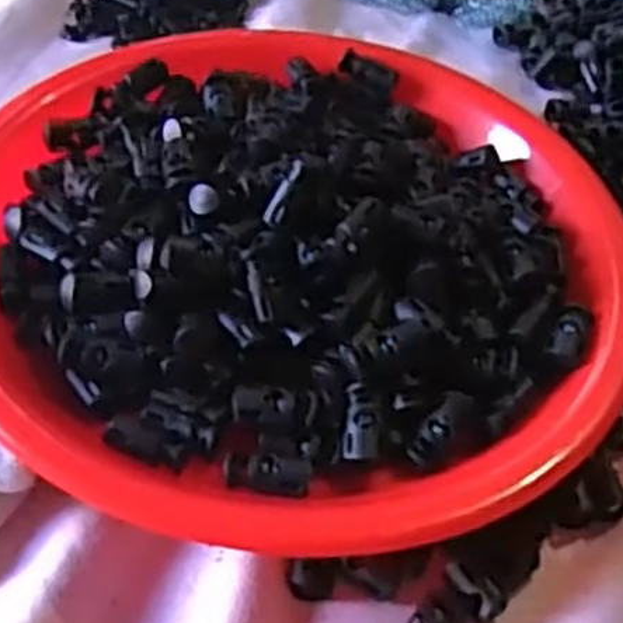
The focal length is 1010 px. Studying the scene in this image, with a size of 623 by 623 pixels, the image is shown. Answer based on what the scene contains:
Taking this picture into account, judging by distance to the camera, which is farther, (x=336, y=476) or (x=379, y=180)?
(x=379, y=180)

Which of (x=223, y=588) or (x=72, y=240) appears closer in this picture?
(x=223, y=588)

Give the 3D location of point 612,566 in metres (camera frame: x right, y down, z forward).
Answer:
(0.098, 0.083, 0.339)

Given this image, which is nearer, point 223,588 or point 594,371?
point 223,588

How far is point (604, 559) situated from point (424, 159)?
0.557 feet

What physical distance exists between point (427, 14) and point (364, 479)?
0.912ft

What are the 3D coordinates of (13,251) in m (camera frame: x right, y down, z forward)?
(-0.108, -0.022, 0.366)

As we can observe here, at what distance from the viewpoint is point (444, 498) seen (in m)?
0.333

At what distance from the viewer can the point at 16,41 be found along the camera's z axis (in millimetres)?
469

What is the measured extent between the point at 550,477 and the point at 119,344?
0.148m

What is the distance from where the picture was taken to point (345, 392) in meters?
0.341

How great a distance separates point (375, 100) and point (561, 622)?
9.12 inches

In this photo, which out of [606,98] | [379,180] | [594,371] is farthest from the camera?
[606,98]

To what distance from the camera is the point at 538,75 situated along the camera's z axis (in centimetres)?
48.4

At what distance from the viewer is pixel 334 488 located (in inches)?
13.05

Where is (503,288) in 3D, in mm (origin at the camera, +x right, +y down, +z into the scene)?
(70, -9, 369)

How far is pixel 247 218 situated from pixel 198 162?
0.108ft

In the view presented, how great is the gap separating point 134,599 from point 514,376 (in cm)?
14.3

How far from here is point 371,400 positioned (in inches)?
13.33

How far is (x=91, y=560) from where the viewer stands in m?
0.317

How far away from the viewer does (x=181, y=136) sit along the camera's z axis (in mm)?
385

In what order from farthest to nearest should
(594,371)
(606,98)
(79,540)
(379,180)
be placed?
(606,98) > (379,180) > (594,371) > (79,540)

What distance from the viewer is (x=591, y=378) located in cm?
35.0
